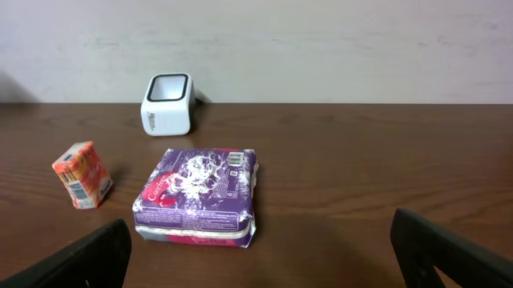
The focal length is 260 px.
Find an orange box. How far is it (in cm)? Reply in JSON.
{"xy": [78, 168], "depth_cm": 30.6}
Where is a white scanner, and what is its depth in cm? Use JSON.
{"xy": [168, 101], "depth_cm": 46.5}
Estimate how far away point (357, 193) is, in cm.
34.2
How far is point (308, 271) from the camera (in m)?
0.253
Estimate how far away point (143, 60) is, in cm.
57.5
